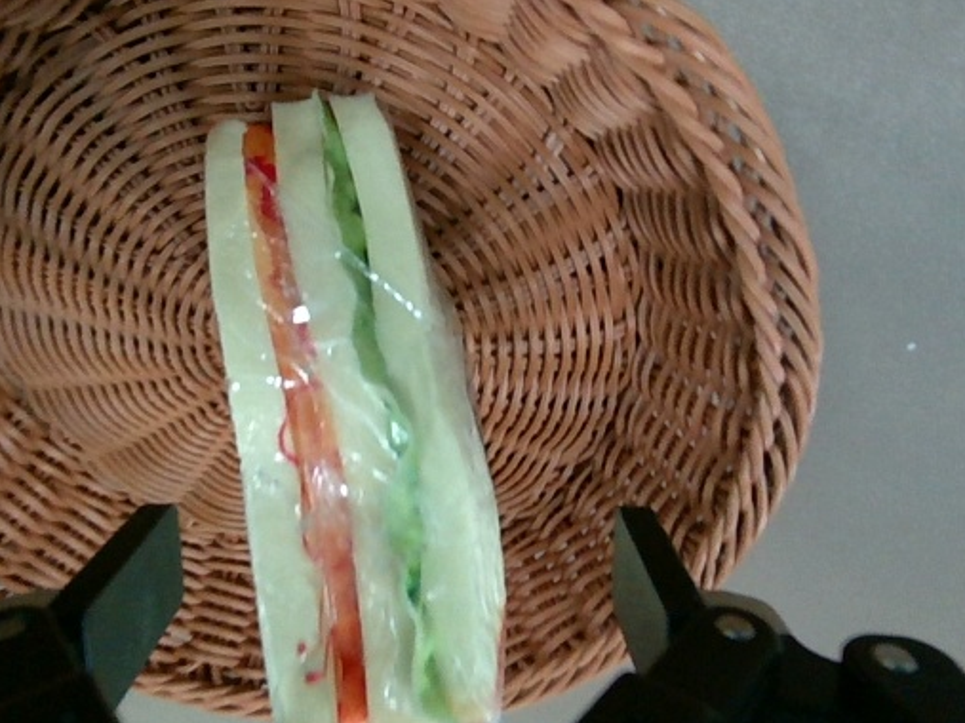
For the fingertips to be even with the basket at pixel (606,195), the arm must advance 60 mm.
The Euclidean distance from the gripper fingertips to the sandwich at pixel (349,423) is 25 mm.
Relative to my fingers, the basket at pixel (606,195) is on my right.
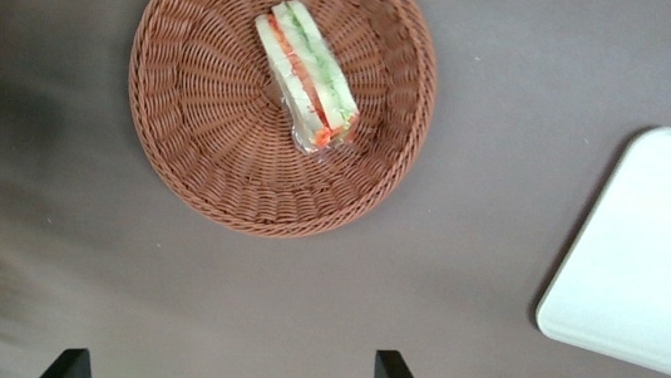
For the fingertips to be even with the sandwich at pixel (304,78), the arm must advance 275 mm.
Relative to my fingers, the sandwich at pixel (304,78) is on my right.
